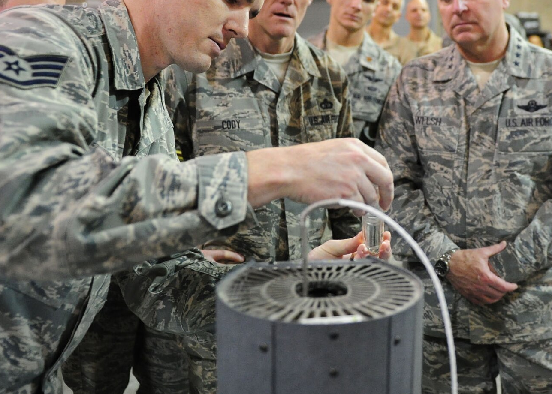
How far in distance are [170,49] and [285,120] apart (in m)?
0.92

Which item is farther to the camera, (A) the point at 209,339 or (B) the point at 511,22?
(B) the point at 511,22

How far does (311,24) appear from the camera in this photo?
23.8ft

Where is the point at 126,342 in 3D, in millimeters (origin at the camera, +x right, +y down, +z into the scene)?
(-534, 519, 2297)

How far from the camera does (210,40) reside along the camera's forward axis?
1.18 m

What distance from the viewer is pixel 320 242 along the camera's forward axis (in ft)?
6.81

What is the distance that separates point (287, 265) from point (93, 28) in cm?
54

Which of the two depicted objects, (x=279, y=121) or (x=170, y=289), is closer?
(x=170, y=289)

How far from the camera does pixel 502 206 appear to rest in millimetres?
1919

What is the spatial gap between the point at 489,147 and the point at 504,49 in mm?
351

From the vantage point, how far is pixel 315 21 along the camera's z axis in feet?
23.7

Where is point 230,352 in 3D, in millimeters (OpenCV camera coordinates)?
(-54, 187, 772)

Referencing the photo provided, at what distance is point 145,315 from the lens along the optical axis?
49.6 inches

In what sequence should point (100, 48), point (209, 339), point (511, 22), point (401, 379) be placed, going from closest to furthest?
point (401, 379)
point (100, 48)
point (209, 339)
point (511, 22)

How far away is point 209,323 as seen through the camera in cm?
118

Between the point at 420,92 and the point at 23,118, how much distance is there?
153 cm

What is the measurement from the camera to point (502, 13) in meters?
2.03

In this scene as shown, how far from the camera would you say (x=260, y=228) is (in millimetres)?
2009

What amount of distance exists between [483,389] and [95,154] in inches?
64.5

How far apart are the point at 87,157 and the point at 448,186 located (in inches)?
56.2

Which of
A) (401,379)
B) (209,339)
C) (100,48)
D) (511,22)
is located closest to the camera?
(401,379)

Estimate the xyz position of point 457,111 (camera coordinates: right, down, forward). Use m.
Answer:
(0.57, -0.27, 1.98)

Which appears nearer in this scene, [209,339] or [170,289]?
[170,289]
